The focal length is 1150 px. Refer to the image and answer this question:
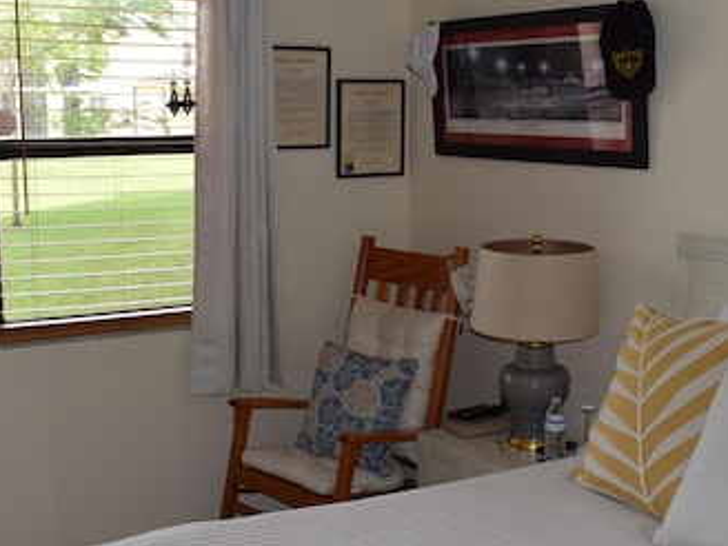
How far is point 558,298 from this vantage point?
3.39m

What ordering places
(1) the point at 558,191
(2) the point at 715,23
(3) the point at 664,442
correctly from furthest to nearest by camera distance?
(1) the point at 558,191 > (2) the point at 715,23 > (3) the point at 664,442

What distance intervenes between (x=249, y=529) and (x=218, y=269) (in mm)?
1575

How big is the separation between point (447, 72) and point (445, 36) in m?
0.13

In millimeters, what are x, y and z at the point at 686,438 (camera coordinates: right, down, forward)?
(762, 390, 2706)

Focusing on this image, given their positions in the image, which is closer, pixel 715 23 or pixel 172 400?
pixel 715 23

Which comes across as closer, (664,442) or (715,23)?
(664,442)

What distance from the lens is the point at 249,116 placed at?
13.4 ft

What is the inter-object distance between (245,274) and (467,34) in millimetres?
1167

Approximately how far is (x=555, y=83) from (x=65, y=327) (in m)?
1.85

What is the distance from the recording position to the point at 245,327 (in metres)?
4.17

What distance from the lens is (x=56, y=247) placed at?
3.96 metres

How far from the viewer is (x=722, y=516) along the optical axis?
2.42m

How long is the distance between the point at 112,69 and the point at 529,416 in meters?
1.85

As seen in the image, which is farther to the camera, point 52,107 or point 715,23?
point 52,107

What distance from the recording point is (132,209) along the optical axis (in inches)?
161

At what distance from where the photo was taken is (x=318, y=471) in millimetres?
3757

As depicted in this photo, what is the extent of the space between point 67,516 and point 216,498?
1.87 feet

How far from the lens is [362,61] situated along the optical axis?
445 centimetres

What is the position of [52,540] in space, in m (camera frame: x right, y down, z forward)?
(-1.11, 0.95, 4.05)

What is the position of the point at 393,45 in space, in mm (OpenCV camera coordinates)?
(116, -885, 4508)

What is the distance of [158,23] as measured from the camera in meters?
4.06

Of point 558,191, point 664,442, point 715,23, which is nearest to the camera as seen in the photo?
point 664,442
